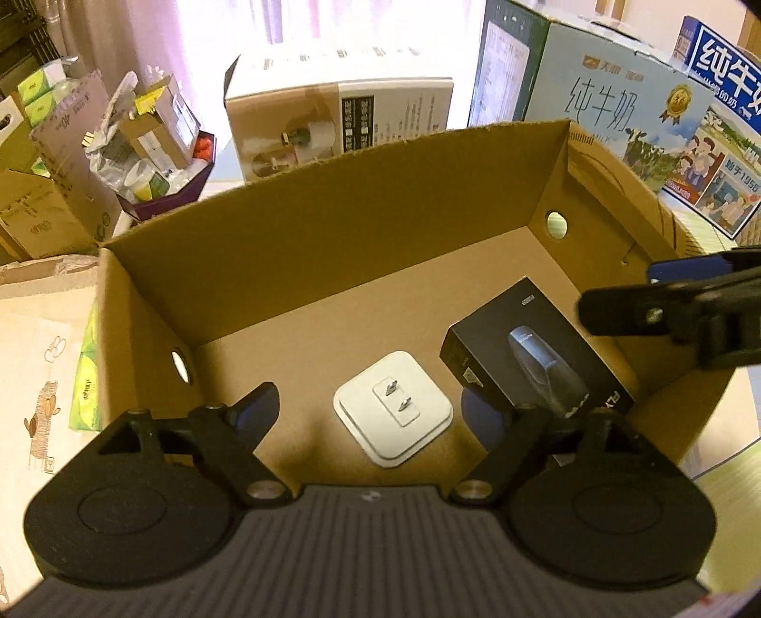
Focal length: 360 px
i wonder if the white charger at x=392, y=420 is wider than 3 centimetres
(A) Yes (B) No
A
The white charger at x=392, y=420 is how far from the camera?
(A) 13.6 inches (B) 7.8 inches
B
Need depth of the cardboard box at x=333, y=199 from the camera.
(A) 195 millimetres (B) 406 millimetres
A
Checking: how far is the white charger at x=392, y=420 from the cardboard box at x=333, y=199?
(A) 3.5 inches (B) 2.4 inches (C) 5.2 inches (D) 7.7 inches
C
